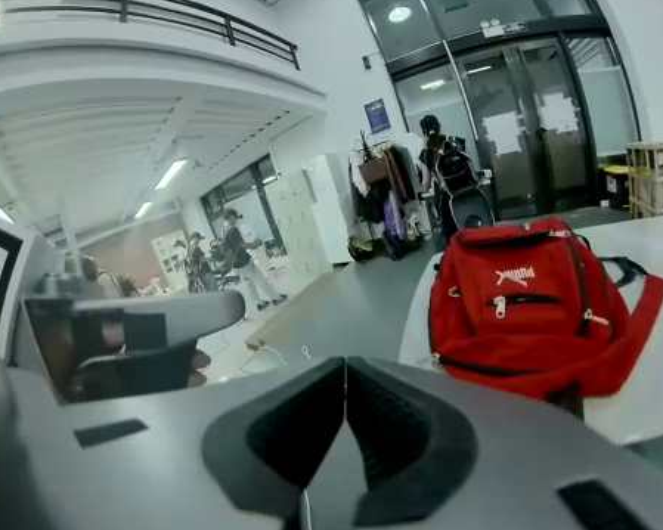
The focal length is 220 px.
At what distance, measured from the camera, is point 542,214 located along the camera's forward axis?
2343 mm

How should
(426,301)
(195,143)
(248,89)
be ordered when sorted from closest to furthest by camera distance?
(426,301) → (248,89) → (195,143)

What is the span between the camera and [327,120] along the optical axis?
9.825ft

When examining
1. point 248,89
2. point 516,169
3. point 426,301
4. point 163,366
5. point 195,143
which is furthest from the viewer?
point 195,143

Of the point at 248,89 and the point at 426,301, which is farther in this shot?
the point at 248,89

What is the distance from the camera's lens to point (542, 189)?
2216 millimetres

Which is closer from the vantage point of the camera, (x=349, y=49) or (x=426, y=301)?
(x=426, y=301)

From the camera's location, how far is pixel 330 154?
3.028m

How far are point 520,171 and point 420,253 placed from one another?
186.4cm

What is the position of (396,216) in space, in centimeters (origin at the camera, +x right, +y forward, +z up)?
(80.3, 263.7, 60.0)

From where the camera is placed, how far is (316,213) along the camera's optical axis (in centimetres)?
326.4

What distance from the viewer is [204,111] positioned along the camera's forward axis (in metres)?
2.216

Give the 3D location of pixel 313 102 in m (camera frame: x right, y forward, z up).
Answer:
(-0.277, 2.684, 2.281)

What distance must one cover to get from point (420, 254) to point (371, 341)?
156.4 centimetres

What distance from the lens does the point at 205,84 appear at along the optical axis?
1.476m

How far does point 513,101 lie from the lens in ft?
6.363

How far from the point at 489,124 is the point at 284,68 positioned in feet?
9.062

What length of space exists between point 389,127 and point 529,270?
118.59 inches

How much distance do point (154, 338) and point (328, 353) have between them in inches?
62.33

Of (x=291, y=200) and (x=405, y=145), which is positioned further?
(x=291, y=200)

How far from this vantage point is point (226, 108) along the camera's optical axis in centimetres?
236.4

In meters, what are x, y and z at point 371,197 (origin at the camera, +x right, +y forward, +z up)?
(0.499, 2.686, 0.854)

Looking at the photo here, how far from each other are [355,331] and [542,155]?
10.777ft
